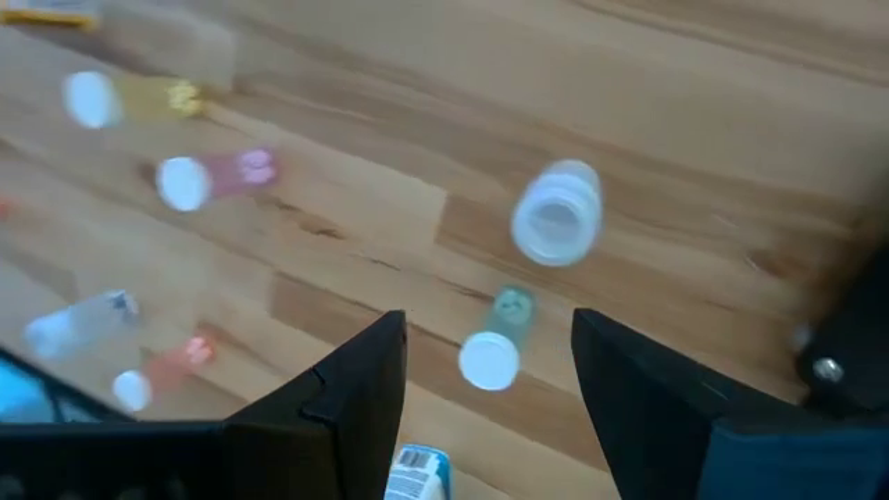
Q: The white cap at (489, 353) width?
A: Just about 2.7 centimeters.
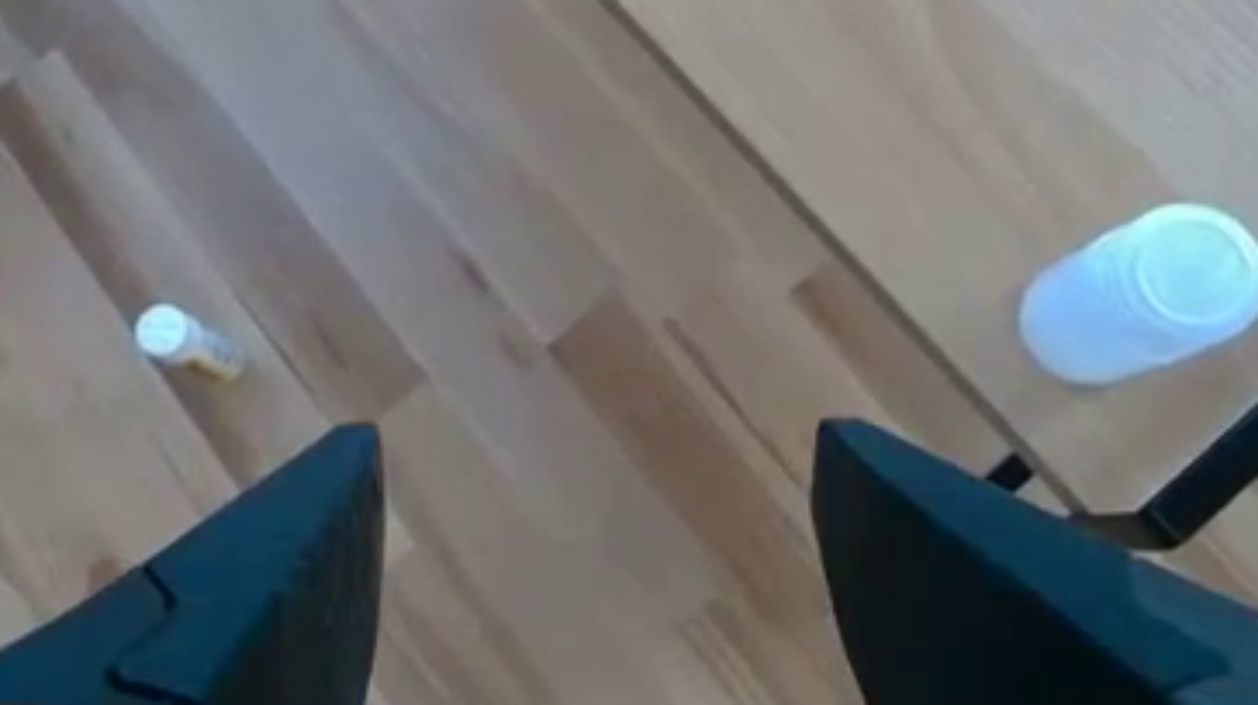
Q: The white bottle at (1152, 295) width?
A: Just about 3.2 centimeters.
